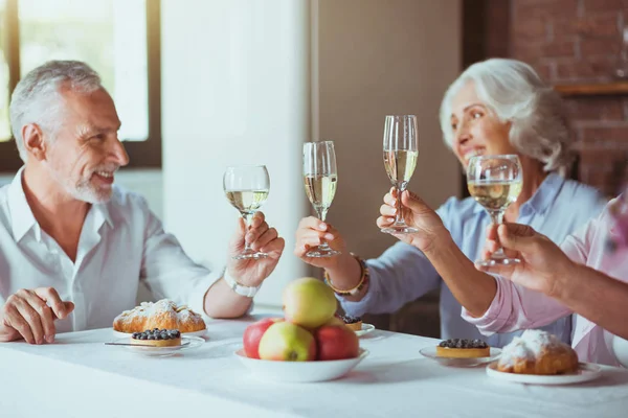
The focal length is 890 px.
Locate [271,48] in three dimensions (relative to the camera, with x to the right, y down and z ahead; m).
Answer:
(-0.14, -0.51, 2.85)

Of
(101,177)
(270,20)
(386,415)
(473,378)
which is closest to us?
(386,415)

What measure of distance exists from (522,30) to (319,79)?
4.88 feet

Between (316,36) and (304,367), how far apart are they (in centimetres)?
172

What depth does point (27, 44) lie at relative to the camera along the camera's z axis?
3.51 metres

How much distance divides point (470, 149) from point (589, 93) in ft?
4.92

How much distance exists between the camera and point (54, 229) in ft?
7.44

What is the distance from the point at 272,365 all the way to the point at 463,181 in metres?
2.42

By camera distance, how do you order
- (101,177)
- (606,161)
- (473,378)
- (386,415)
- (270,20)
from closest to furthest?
(386,415) < (473,378) < (101,177) < (270,20) < (606,161)

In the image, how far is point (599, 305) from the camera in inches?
57.7

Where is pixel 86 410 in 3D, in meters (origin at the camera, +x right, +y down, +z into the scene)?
(-0.38, 0.34, 1.48)

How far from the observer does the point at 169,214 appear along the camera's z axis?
318cm

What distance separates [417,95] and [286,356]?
2011mm

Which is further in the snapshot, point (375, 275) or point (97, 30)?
point (97, 30)

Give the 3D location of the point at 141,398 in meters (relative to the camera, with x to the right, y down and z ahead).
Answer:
(-0.27, 0.29, 1.38)

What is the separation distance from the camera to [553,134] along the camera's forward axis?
249 centimetres

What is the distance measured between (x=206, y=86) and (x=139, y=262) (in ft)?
2.82

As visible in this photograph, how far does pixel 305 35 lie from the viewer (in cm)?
281

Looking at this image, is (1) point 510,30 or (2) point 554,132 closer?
(2) point 554,132

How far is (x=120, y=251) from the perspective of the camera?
7.73 feet

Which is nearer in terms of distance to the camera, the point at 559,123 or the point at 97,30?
the point at 559,123

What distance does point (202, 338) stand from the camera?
1.76 m

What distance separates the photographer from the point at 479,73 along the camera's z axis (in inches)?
97.2
